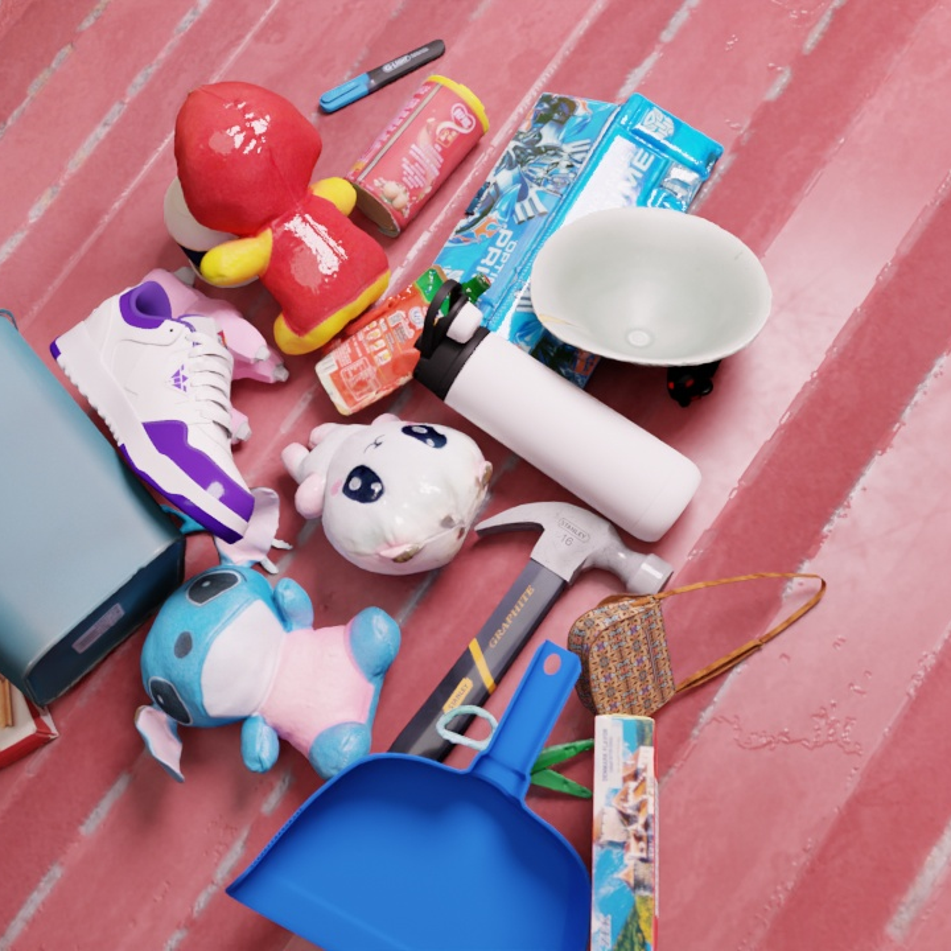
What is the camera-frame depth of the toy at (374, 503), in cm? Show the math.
Edges: (285, 467), (492, 467)
True span across the line of sight ≈ 15.8 cm
Span in the image = 492 - 285 = 207 px
Focal length ≈ 1210 px
Depth = focal length * true span / span in the image = 1210 * 15.8 / 207 = 92.4 cm
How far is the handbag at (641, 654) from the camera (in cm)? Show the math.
Edges: (567, 640), (821, 599)
True span across the line of sight ≈ 18.2 cm
Span in the image = sqrt((821 - 567)^2 + (640 - 599)^2) = 257 px
Depth = focal length * true span / span in the image = 1210 * 18.2 / 257 = 85.7 cm
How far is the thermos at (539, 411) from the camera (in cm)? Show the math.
Edges: (425, 322), (679, 517)
True span across the line of sight ≈ 23.3 cm
Span in the image = sqrt((679 - 425)^2 + (517 - 322)^2) = 320 px
Depth = focal length * true span / span in the image = 1210 * 23.3 / 320 = 88.1 cm
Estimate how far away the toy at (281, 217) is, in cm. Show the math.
Edges: (188, 95), (341, 331)
True span across the line of sight ≈ 21.9 cm
Span in the image = sqrt((341 - 188)^2 + (331 - 95)^2) = 281 px
Depth = focal length * true span / span in the image = 1210 * 21.9 / 281 = 94.3 cm
